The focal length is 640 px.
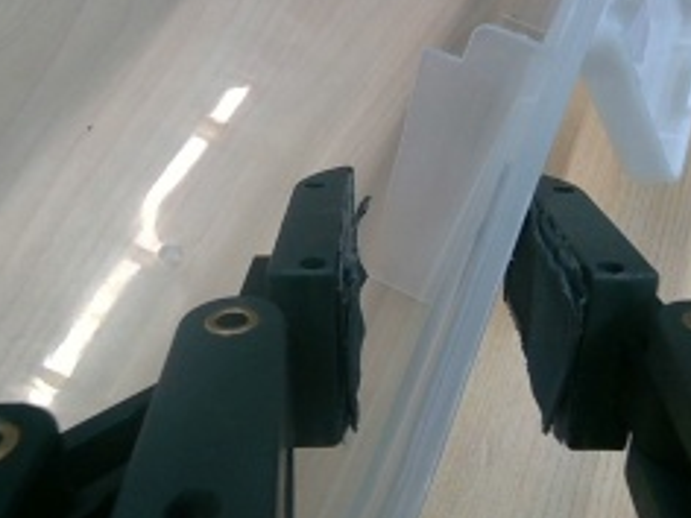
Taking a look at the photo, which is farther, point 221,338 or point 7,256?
point 7,256

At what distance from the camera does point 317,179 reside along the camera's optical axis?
0.360 feet

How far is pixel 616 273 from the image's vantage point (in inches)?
3.14

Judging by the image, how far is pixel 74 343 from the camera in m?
0.171

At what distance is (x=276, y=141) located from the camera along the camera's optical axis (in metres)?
0.203

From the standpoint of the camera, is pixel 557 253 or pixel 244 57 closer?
pixel 557 253

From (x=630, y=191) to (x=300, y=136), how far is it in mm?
111

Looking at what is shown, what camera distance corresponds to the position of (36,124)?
20.1cm

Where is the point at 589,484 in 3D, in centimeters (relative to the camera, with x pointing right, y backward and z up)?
(6.4, -16.5, -5.9)

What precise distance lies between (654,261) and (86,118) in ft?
0.604

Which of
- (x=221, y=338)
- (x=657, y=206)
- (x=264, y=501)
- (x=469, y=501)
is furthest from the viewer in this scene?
(x=657, y=206)

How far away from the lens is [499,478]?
6.46 inches

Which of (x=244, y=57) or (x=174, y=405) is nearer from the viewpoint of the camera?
(x=174, y=405)

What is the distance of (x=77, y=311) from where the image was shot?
0.175 metres

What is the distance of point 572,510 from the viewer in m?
0.162

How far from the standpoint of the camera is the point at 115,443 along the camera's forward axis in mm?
70

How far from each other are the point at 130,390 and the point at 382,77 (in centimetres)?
12.8

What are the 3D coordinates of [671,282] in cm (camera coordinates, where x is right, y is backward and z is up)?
(10.1, -19.1, -0.7)

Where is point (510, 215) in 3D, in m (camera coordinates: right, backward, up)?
(0.025, -0.093, 0.006)

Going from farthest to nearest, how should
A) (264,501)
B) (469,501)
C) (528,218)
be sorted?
(469,501) → (528,218) → (264,501)

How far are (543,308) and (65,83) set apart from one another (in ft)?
0.588

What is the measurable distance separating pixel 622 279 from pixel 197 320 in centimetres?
5.2
